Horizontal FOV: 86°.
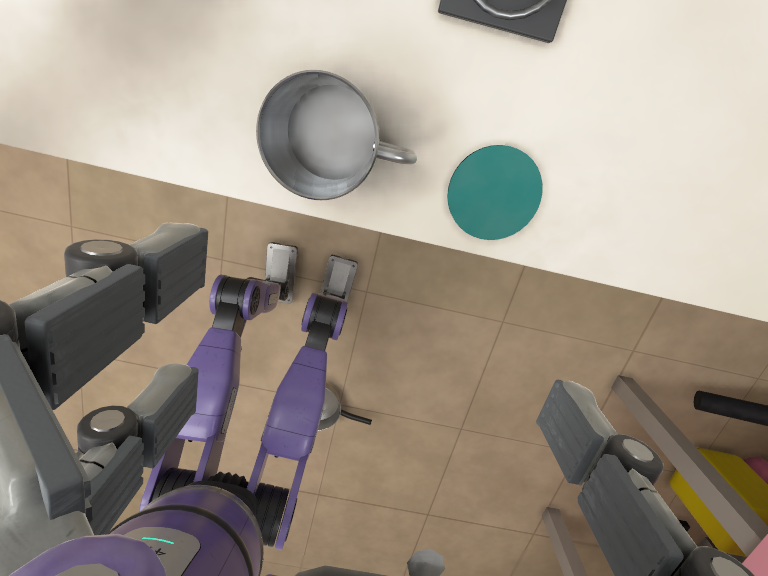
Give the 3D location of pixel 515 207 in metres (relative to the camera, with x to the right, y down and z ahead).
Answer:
(0.142, -0.087, 0.445)

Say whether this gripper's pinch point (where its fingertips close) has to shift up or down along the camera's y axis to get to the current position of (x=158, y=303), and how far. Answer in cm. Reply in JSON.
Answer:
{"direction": "up", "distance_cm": 2.4}

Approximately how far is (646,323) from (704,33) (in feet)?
4.281

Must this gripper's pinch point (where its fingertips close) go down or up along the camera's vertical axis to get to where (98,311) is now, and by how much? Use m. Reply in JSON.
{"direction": "up", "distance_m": 0.023}

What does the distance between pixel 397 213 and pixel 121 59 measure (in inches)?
12.16

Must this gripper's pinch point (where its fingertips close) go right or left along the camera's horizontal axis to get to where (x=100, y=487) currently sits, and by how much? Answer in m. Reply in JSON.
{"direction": "left", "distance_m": 0.069}

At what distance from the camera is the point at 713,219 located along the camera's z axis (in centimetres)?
45.1

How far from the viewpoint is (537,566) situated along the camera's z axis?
1973 millimetres

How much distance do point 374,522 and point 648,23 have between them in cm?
201.0

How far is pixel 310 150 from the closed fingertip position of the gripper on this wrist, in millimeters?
330

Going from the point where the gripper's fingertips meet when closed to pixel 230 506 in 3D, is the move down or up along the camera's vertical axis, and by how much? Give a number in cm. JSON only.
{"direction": "down", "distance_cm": 30.6}

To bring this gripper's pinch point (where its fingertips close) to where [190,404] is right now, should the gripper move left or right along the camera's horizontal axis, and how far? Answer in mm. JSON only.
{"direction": "left", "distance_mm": 69}

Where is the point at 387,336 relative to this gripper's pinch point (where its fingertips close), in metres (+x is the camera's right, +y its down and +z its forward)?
(0.015, 0.149, 1.354)

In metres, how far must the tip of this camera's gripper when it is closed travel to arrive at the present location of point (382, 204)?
0.323

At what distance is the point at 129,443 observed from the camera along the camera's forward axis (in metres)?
0.117

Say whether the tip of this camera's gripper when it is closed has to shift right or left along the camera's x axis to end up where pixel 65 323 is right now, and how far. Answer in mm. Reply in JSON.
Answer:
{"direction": "left", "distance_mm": 57}

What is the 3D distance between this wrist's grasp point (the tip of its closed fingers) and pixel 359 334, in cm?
136.4

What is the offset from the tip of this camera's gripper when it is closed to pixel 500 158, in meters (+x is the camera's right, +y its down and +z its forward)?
(0.122, -0.162, 0.274)

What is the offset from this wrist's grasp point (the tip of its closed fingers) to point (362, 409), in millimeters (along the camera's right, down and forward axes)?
(-83, 453, 1483)

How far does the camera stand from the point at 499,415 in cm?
163.4
